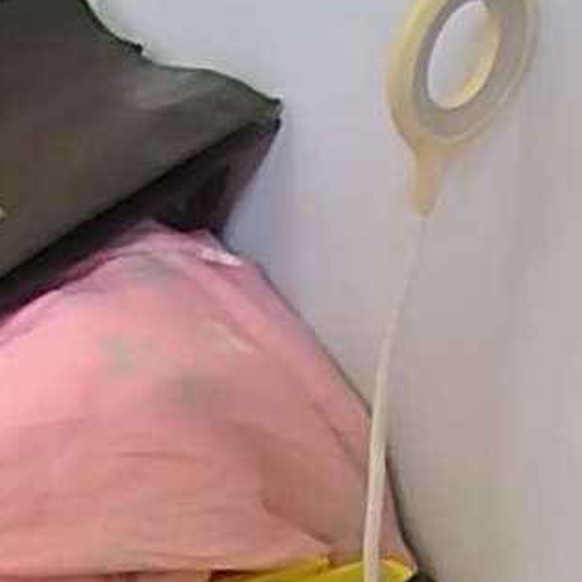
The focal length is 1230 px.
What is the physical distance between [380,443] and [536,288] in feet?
0.42

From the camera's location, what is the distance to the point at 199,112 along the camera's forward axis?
3.011 feet

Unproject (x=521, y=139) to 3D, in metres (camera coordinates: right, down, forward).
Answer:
(0.122, -0.080, 0.669)

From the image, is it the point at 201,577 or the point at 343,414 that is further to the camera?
the point at 343,414

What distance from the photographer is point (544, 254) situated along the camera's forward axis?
0.72 meters

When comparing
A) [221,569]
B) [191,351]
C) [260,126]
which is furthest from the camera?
[260,126]

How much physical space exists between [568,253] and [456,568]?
8.53 inches

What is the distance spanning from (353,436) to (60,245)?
0.24 metres

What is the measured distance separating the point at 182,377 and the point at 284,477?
9.4cm

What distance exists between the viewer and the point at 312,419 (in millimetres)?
819

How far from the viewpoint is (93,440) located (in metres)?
0.74

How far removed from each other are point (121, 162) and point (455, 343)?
28.5cm

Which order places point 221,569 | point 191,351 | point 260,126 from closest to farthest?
point 221,569 → point 191,351 → point 260,126

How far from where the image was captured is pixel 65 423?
74.3cm

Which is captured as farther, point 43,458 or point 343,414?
point 343,414

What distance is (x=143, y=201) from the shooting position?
86.5cm

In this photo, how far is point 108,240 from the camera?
867 millimetres

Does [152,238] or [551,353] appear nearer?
[551,353]

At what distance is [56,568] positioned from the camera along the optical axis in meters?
0.70

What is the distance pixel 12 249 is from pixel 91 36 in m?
0.35

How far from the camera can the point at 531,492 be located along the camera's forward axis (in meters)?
0.79

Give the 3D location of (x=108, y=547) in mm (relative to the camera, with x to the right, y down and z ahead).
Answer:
(-107, 150, 709)

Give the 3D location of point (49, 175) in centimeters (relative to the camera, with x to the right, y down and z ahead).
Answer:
(-18.1, -8.7, 91.4)
